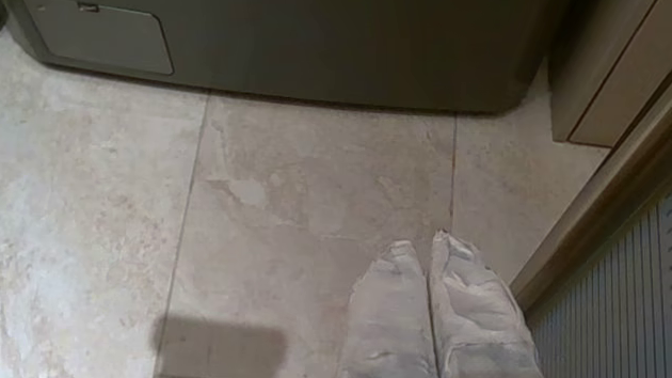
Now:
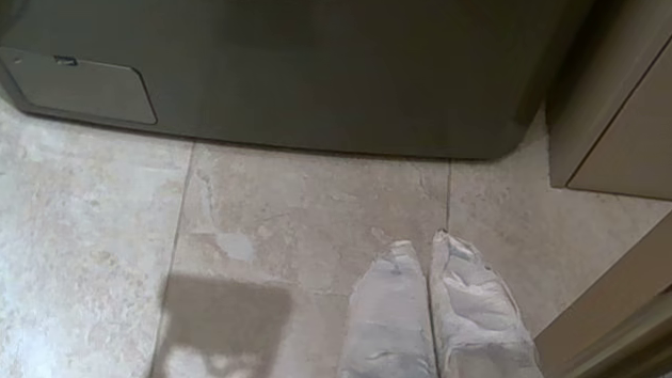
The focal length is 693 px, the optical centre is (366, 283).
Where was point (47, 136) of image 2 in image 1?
[67, 87]
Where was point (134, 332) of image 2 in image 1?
[151, 272]
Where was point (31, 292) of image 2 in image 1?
[51, 232]
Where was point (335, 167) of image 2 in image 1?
[344, 119]
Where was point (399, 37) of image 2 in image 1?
out of view
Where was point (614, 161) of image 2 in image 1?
[614, 113]
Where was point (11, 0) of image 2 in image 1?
out of view
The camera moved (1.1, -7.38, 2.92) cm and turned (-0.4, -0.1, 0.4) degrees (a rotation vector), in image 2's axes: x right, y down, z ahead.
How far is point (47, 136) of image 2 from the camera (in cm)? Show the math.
In image 1: (67, 87)
Lens distortion: small
Without the rotation = (67, 87) rotated by (0.4, 0.1, -0.4) degrees = (66, 84)
Disparity in y = 84 - 136 = -52 px
Pixels from centre = 84 - 283 = -199 px
Depth = (focal length × move down - pixels from centre × move ahead) / disparity = (693 × (-7.38) - (-199) × 2.92) / (-52) = (-5114.34 - (-581.08)) / (-52) = -4533.26 / (-52) = 87.2 cm
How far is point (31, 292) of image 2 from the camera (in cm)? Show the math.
In image 1: (51, 232)
Lens distortion: small
Without the rotation = (51, 232) rotated by (0.4, 0.1, -0.4) degrees = (52, 229)
Disparity in y = 229 - 292 = -63 px
Pixels from centre = 229 - 283 = -54 px
Depth = (focal length × move down - pixels from centre × move ahead) / disparity = (693 × (-7.38) - (-54) × 2.92) / (-63) = (-5114.34 - (-157.68)) / (-63) = -4956.66 / (-63) = 78.7 cm
